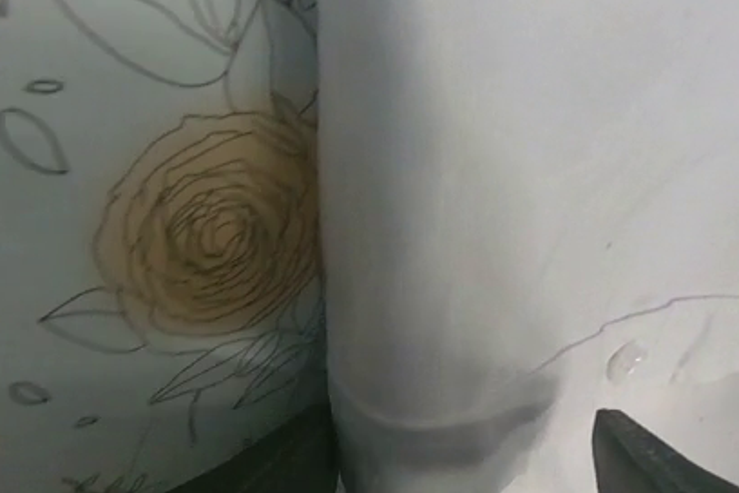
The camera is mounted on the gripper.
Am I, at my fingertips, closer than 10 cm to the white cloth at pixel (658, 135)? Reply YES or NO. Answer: YES
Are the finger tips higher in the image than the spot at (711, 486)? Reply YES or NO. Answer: YES
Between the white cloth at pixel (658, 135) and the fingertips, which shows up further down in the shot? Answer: the fingertips
